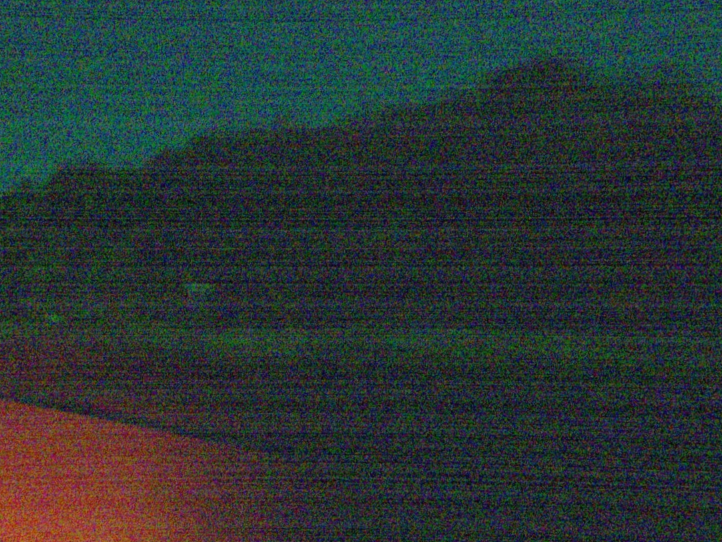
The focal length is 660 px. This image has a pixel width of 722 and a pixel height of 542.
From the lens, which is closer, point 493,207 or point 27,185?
point 493,207

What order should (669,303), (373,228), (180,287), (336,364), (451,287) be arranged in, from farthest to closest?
(180,287), (373,228), (451,287), (669,303), (336,364)

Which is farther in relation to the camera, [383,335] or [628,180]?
[628,180]

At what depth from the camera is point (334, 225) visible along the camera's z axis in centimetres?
3707

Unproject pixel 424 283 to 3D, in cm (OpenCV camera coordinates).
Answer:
(297, 61, 3262)

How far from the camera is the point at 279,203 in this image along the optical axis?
3898 cm

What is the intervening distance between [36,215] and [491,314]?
151 feet

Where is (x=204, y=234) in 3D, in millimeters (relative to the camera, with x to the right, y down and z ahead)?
(-10616, -2413, 44198)

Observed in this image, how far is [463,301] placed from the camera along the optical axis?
2968cm

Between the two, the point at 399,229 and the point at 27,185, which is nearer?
the point at 399,229

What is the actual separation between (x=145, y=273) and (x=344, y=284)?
54.6 ft

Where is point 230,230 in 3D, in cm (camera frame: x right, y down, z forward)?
(-843, -252, 4195)

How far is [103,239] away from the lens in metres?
51.7

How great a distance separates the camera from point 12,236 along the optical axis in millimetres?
64324

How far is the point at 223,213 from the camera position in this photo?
142ft

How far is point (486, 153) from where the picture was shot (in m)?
32.2

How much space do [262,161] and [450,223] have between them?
13.7 metres

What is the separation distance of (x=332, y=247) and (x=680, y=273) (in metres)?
16.5

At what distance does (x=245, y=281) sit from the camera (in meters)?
36.7

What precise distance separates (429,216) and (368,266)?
13.6 ft

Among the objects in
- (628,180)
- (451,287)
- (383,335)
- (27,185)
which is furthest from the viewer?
(27,185)

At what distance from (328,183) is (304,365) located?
33691 millimetres

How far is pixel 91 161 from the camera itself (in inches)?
2363
